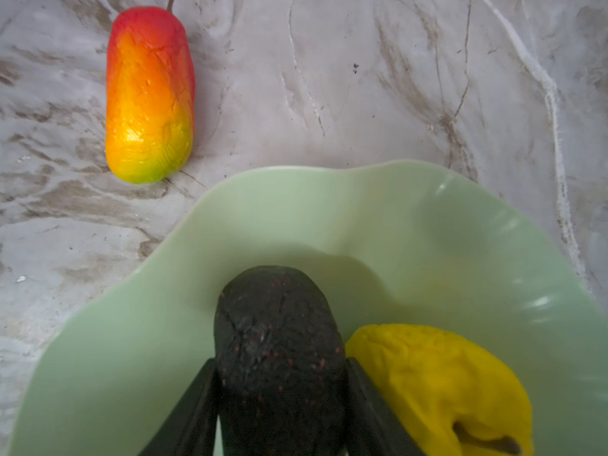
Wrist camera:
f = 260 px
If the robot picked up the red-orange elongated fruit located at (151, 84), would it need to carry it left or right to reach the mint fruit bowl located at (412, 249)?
Right
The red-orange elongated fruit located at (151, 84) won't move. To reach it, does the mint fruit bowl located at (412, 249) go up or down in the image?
Up
